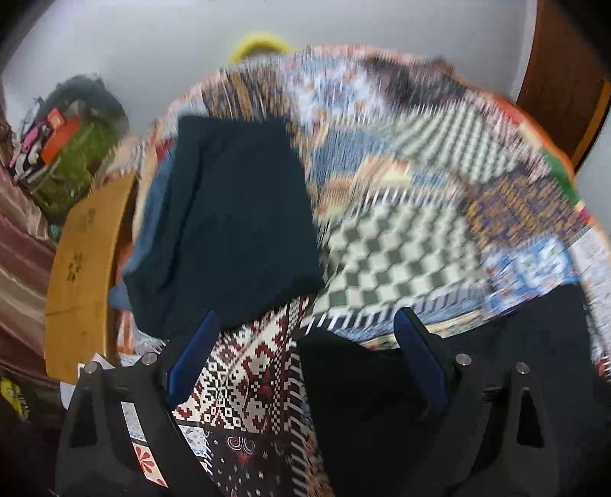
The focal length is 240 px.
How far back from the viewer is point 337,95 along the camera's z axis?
1.324 feet

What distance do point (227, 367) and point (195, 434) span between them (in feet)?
0.32

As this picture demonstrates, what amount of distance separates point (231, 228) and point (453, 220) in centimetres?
24.5

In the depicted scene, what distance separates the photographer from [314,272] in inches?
7.87

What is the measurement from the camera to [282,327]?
19.8cm

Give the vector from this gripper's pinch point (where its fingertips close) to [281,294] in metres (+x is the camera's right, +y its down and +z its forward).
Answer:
(-0.023, 0.007, 0.077)

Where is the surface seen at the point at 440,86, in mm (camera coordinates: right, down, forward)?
(287, -346, 358)

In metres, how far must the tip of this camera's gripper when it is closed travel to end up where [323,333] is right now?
0.04

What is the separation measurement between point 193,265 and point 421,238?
23.6cm

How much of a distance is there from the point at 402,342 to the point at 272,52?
1.32 meters

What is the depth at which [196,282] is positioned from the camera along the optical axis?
237 mm

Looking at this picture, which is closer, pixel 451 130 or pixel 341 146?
pixel 341 146

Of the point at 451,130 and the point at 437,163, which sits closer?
the point at 437,163

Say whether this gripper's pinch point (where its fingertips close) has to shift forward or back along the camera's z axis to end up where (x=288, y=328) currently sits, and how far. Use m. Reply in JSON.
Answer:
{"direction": "forward", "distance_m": 0.063}

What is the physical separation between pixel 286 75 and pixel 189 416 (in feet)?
2.00

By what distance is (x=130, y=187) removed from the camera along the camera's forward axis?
16.35 inches

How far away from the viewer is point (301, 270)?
8.19 inches

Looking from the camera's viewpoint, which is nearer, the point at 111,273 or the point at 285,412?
the point at 285,412

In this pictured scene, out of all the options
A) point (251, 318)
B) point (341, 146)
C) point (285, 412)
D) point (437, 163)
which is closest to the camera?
point (285, 412)

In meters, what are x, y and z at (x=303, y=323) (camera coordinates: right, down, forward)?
(-0.003, 0.060, 0.180)

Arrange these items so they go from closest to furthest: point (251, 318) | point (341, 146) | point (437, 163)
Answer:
point (251, 318) < point (437, 163) < point (341, 146)

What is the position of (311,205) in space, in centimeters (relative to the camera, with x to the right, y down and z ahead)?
(0.5, -4.9, 27.8)

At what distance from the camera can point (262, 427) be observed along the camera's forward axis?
140mm

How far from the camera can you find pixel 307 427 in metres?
0.12

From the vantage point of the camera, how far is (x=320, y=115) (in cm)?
39.4

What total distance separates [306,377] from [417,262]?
122 millimetres

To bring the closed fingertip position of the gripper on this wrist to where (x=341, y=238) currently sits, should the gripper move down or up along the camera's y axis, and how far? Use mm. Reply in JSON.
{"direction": "up", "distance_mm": 42}
